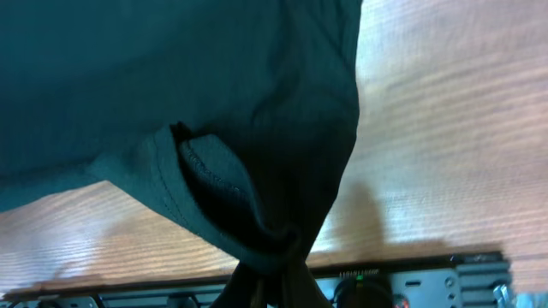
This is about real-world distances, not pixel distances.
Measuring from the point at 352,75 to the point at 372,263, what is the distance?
0.697ft

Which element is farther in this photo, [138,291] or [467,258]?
[138,291]

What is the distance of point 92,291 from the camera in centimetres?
44.9

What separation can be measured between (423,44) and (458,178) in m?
0.140

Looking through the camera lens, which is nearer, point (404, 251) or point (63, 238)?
point (404, 251)

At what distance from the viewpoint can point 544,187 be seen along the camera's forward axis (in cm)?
27.1

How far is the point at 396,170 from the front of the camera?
0.296 meters

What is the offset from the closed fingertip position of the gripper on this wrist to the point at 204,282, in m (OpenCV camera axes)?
(-0.096, 0.152, 0.302)

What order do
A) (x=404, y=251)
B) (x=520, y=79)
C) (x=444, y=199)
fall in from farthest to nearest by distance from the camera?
(x=404, y=251), (x=444, y=199), (x=520, y=79)

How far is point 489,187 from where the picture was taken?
11.08 inches

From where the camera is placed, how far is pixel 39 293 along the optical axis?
490mm

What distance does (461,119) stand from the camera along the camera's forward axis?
26.8 centimetres

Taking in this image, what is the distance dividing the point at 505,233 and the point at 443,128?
135 millimetres

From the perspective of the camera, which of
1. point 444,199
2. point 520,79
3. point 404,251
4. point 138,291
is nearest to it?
point 520,79

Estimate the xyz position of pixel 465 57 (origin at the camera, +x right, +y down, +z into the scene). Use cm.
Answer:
(17.8, -8.7, 25.2)

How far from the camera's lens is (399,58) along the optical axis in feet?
0.865

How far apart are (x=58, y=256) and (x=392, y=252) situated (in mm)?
517

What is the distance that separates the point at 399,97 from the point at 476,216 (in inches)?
6.07

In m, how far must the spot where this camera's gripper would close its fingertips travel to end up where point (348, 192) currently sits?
0.237

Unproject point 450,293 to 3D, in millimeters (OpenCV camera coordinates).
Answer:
(199, 156, 305)

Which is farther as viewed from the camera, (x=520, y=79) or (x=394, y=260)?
(x=394, y=260)

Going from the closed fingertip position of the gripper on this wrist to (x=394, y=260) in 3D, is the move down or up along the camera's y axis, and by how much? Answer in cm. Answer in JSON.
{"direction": "down", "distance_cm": 8.9}

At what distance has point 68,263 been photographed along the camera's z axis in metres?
0.458

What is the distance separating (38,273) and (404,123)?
62.8 centimetres

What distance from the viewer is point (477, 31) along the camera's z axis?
0.801 feet

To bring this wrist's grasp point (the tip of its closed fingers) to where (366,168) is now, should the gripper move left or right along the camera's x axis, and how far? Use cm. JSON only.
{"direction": "right", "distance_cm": 10.3}

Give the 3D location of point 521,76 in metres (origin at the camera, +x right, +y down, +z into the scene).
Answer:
(0.224, -0.069, 0.247)
